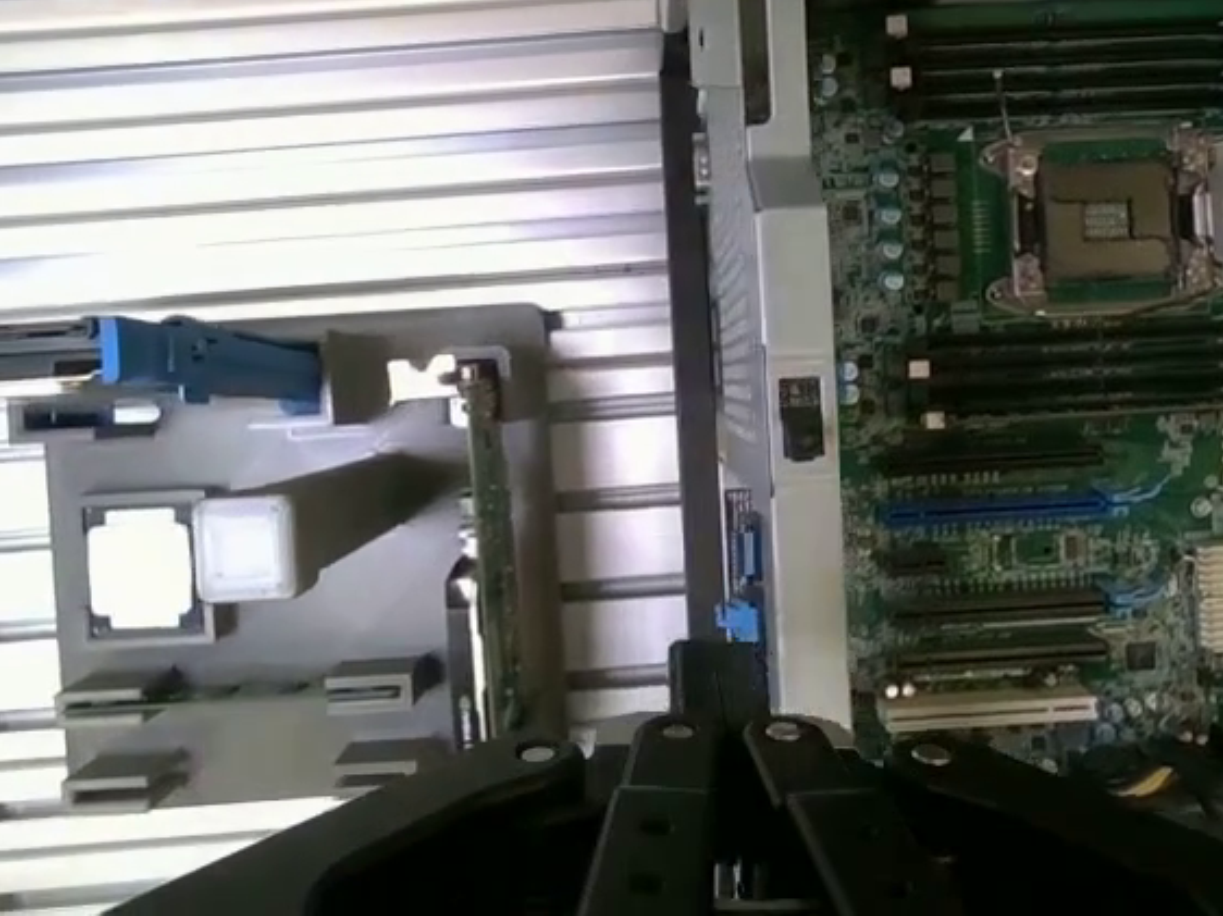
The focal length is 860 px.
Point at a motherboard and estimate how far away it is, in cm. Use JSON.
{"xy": [1086, 209], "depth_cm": 34.8}
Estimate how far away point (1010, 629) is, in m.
0.351
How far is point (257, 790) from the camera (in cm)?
36.9
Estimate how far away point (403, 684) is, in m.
0.345
